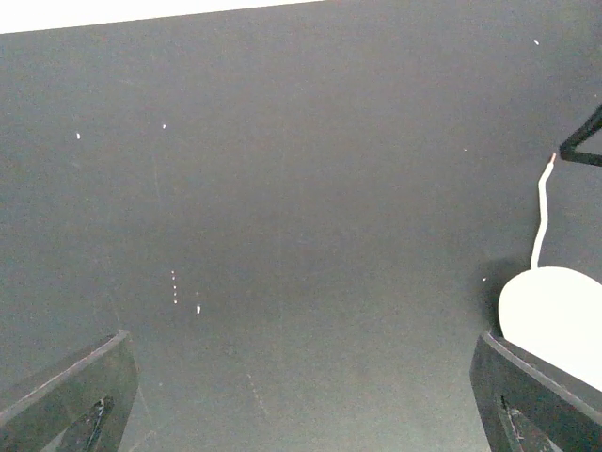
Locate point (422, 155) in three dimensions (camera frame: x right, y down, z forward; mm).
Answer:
(132, -80, 402)

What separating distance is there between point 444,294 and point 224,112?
294mm

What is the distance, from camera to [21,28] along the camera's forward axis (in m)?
0.444

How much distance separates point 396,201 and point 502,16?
381mm

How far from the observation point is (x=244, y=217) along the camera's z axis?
1.151ft

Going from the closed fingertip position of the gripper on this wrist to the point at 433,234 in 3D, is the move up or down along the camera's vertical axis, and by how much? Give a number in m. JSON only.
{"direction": "up", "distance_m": 0.028}

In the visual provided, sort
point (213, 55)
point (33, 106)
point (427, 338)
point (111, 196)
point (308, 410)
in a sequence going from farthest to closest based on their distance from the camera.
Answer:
point (213, 55) > point (33, 106) > point (111, 196) > point (427, 338) > point (308, 410)

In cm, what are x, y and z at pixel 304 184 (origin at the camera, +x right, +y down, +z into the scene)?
(0.3, -4.5, 37.3)

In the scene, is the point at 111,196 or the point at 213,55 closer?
the point at 111,196

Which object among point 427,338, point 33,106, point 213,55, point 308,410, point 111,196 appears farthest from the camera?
point 213,55

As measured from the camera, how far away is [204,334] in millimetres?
299

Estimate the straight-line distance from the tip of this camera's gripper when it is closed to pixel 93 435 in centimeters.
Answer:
5.0

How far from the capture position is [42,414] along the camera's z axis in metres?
0.063

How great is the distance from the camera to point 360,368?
29.6cm

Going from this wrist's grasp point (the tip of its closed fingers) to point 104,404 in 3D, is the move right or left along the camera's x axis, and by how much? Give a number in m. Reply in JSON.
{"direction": "left", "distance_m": 0.045}

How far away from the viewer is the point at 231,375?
28.7 cm

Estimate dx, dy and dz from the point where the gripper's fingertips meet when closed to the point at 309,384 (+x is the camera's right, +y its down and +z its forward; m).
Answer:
(0.006, 0.088, 0.192)

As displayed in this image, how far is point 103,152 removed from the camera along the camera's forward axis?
37.3 centimetres

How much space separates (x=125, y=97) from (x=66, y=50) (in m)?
0.111

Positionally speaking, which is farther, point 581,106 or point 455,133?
point 581,106

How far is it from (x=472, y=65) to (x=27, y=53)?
21.50 inches

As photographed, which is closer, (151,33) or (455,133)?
(455,133)

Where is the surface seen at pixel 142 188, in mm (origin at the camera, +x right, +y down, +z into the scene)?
(-154, -39, 356)

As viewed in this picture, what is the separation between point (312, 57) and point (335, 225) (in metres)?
0.237

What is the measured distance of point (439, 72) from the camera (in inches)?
18.39

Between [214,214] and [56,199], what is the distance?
14.9cm

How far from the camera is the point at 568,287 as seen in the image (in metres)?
0.293
